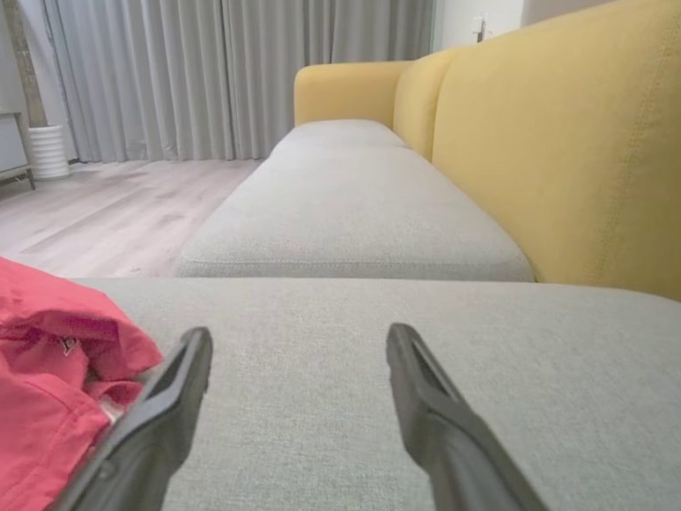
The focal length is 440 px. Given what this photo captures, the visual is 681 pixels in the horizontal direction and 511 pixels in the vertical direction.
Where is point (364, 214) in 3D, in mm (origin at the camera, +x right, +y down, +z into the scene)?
(38, -67, 747)

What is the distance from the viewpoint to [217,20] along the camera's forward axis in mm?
3491

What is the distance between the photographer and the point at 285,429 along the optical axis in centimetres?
24.3

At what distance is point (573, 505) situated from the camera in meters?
0.210

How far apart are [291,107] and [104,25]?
1.637 m

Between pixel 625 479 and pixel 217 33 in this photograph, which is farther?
pixel 217 33

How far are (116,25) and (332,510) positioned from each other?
4.235 metres

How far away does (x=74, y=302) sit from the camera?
0.823 ft

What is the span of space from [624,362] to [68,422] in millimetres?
373

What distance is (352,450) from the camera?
9.16 inches

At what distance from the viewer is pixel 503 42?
103.3cm

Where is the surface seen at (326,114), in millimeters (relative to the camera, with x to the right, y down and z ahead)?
(-96, -877, 2847)

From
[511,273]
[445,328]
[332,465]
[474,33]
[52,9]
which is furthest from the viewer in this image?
[52,9]

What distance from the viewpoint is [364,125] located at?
2.382 metres

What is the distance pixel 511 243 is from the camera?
27.74 inches

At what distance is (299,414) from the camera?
0.255 m

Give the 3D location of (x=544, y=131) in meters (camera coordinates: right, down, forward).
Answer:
(0.311, -0.187, 0.721)

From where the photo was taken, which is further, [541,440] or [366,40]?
[366,40]

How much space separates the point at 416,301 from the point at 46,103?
4064 mm

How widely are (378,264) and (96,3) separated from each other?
13.073ft

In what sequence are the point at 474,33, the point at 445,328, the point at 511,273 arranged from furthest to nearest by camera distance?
the point at 474,33 > the point at 511,273 > the point at 445,328

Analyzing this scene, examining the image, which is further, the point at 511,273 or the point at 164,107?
the point at 164,107

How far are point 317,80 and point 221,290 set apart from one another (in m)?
2.605
